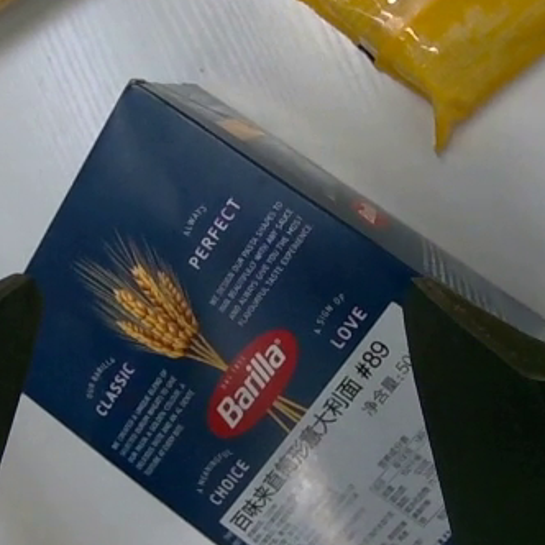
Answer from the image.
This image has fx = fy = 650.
> Determine whether the box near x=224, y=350 is within 7 centimeters of the end-effector fingertips. True or false?
False
